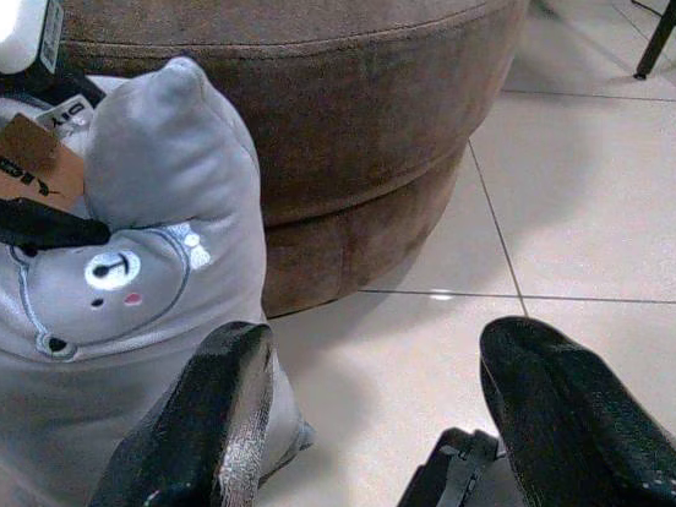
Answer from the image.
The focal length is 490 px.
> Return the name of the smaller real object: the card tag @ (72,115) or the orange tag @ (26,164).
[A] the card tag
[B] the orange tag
A
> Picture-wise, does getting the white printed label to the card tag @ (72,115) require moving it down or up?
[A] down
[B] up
A
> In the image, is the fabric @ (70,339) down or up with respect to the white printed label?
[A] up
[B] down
B
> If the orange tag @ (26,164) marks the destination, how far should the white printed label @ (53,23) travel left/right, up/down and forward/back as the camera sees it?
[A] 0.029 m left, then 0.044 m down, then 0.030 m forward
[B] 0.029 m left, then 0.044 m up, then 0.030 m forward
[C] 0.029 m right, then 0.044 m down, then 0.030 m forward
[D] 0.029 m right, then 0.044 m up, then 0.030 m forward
A
